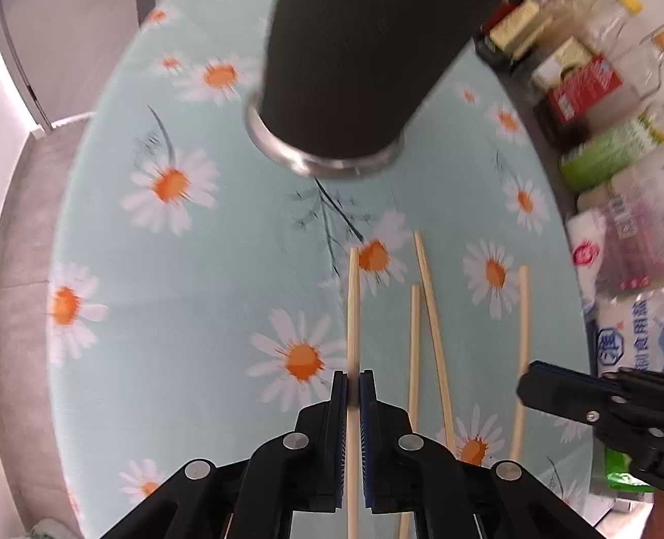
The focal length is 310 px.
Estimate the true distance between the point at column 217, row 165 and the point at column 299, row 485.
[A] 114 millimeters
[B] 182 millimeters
[B]
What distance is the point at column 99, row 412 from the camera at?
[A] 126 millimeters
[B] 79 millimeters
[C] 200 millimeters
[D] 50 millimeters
[A]
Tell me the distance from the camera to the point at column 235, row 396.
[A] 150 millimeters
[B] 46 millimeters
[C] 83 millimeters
[A]
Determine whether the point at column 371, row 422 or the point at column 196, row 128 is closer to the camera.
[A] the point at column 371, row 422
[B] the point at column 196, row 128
[A]
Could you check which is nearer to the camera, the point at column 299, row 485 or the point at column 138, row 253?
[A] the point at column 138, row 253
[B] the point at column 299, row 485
[B]
